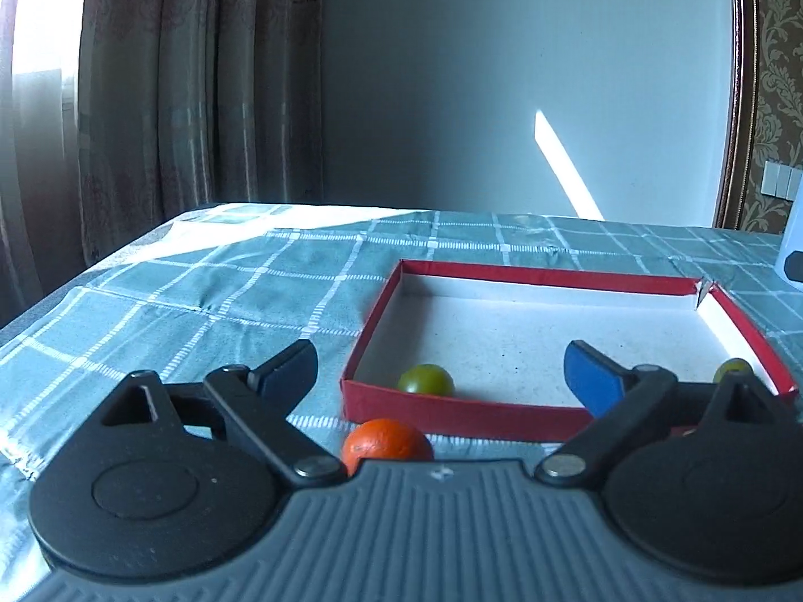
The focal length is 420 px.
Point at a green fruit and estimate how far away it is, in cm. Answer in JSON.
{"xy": [426, 378], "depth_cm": 23.9}
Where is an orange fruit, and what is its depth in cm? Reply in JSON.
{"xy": [382, 437], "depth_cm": 18.2}
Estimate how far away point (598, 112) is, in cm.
106.5
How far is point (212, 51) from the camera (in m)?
0.826
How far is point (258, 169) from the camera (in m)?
1.145
